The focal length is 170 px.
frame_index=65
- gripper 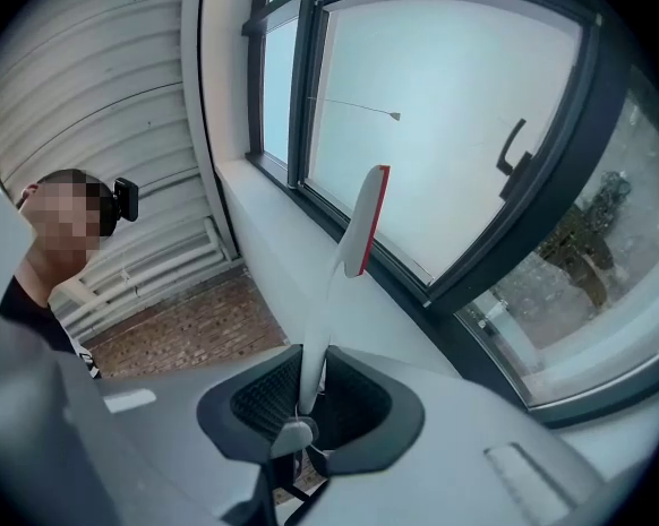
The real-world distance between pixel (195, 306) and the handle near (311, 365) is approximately 177.4cm.
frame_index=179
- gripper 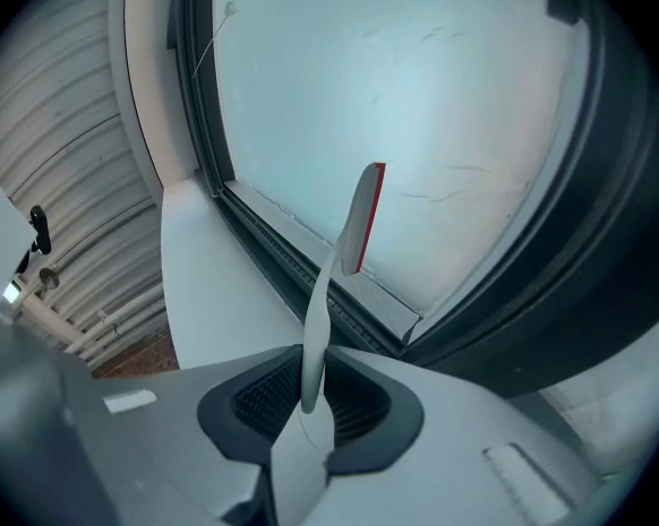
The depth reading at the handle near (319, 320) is 10.4cm.
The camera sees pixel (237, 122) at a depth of 33.4cm.
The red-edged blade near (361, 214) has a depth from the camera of 11.6cm.
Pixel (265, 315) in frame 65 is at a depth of 144.5cm.
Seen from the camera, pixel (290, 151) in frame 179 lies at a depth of 24.8cm.
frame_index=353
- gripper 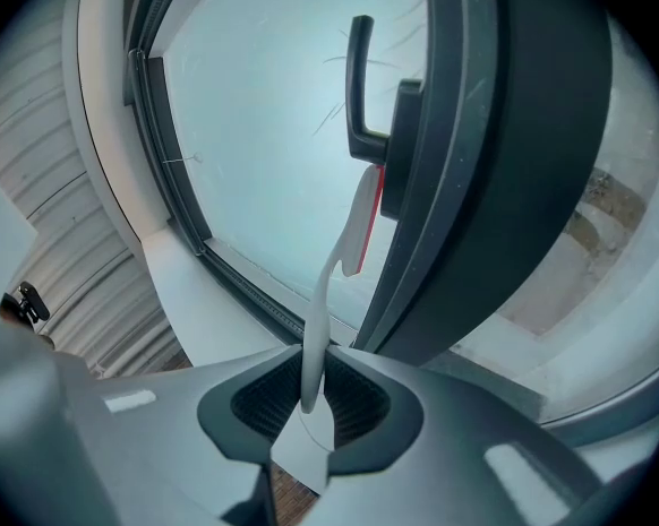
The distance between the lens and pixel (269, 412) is 6.6cm.
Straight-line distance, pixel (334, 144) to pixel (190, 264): 79.8cm.
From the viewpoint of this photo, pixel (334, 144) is 16.7cm away.
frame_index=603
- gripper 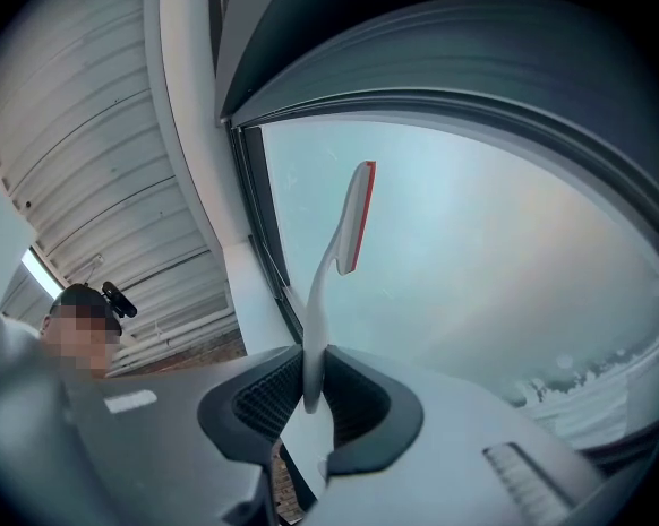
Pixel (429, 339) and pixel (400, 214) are 14.3cm apart.
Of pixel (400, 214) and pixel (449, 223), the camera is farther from pixel (400, 214).
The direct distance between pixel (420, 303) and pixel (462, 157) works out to 13.7cm.
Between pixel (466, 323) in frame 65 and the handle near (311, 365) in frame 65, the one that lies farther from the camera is pixel (466, 323) in frame 65.
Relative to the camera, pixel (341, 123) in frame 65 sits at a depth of 51.6cm.
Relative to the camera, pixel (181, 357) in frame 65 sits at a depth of 103.5cm.
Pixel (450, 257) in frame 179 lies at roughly 14.7cm from the camera.
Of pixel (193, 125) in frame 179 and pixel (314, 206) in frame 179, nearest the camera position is pixel (314, 206) in frame 179.
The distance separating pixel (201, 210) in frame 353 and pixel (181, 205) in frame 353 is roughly 9.4cm.
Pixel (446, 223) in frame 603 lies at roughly 11.5cm from the camera.
